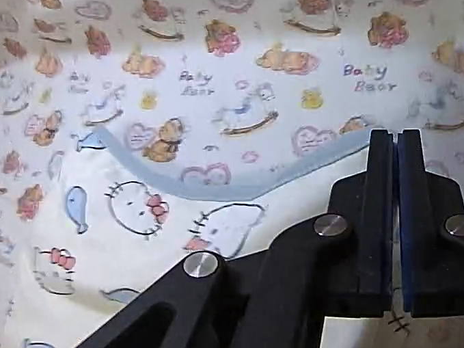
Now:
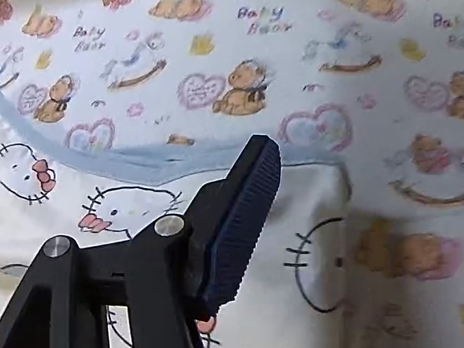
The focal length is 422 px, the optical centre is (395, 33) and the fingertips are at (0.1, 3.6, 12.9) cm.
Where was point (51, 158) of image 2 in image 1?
[164, 192]
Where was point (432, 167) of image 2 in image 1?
out of view
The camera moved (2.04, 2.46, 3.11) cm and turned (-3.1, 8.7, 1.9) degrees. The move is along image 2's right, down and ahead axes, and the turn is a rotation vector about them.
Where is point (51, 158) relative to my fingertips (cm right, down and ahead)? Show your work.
Same point in image 1: (164, 192)
Lens distortion: too large to triangulate
Depth by eye: about 15.9 cm
Right of the camera: about -18.0 cm
Down from the camera: about 6.5 cm
From the fingertips = (right, down, depth) - fingertips = (-18.0, 6.5, 15.9) - (0.1, 3.6, 12.9) = (-18.1, 2.9, 3.0) cm
Is that point where the fingertips would close? no
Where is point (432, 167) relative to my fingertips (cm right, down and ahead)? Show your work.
Same point in image 1: out of view, so can't triangulate
Depth by eye: about 20.6 cm
Right of the camera: about 1.9 cm
Down from the camera: about 6.8 cm
From the fingertips = (right, down, depth) - fingertips = (1.9, 6.8, 20.6) - (0.1, 3.6, 12.9) = (1.8, 3.2, 7.7) cm
Is that point where the fingertips would close? no
